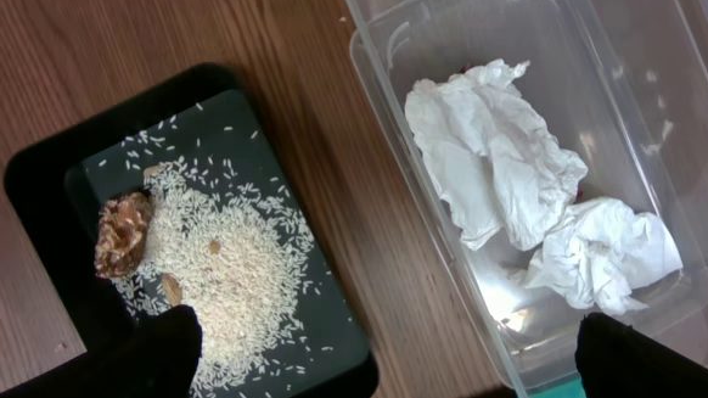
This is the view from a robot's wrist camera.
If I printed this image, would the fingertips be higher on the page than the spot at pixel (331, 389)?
Yes.

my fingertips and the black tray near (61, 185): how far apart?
34.4 cm.

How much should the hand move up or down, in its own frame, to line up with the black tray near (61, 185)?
6.3 cm down.

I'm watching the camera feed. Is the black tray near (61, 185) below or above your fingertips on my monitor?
Above.

